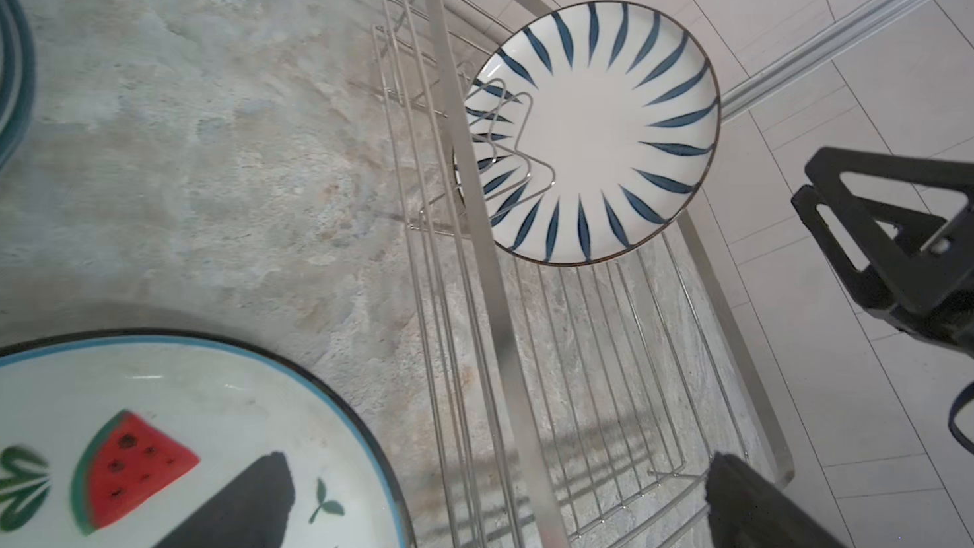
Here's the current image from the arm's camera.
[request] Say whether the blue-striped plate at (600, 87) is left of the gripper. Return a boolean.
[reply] False
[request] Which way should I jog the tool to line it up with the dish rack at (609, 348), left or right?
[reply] Right.
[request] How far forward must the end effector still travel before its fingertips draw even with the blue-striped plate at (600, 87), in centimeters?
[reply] 28.8 centimeters.
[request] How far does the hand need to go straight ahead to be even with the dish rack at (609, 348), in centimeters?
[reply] 28.7 centimeters.
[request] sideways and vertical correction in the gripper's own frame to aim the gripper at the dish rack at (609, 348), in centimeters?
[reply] Right: 11.8 centimeters; down: 21.9 centimeters.
